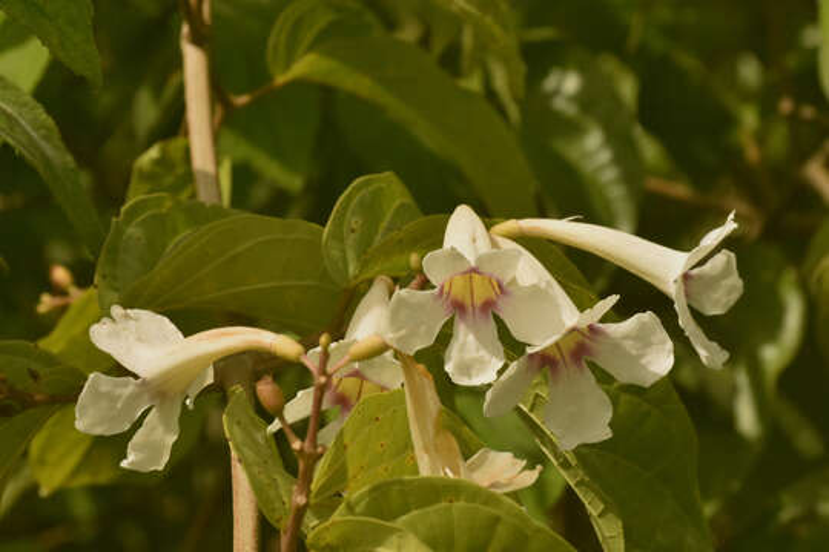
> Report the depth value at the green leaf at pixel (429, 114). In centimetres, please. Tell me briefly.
Depth: 43.2 centimetres.
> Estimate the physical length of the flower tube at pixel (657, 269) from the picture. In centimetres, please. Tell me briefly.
Roughly 4.4 centimetres at its longest.
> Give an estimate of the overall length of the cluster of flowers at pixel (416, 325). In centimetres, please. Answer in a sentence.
That's around 11.6 centimetres.
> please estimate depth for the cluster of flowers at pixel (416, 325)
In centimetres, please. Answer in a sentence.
The cluster of flowers at pixel (416, 325) sits about 31.5 centimetres away.
